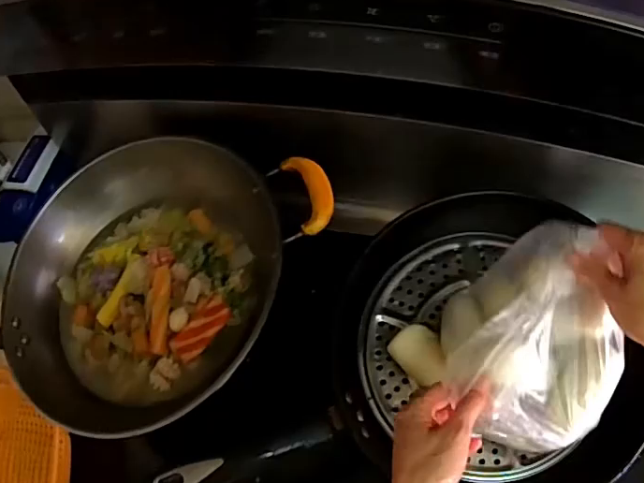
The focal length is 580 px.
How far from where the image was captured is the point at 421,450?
15.09 inches

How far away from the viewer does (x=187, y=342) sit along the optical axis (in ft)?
2.028

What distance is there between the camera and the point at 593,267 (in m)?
0.422

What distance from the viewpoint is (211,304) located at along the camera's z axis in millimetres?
639

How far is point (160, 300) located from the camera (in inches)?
24.72

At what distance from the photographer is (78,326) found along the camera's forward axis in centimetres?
64.9

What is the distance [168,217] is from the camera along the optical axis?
27.95 inches

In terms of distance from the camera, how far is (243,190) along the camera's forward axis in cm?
64.5

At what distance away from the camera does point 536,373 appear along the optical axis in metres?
0.436
